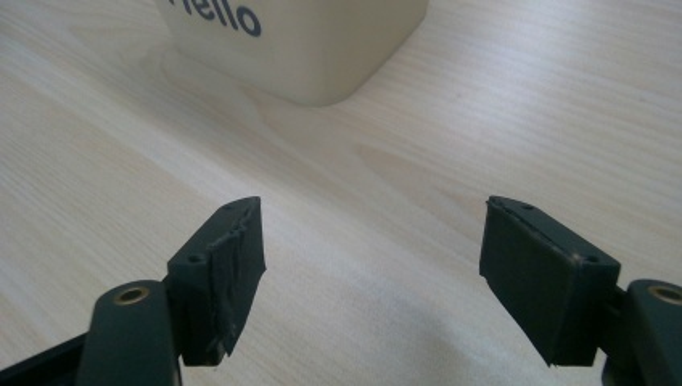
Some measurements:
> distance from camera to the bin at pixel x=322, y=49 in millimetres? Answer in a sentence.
I'd say 170 millimeters.
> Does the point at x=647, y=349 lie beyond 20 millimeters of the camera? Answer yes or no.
yes
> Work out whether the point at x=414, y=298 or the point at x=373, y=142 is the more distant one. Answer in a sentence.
The point at x=373, y=142 lies farther out.
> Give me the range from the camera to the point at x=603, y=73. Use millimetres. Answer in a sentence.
It's roughly 210 millimeters from the lens.
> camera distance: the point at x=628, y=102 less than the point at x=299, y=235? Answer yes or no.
no
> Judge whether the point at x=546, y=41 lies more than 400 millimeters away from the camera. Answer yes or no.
no
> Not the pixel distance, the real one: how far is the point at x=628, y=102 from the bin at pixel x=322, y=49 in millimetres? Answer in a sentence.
The distance is about 174 millimeters.
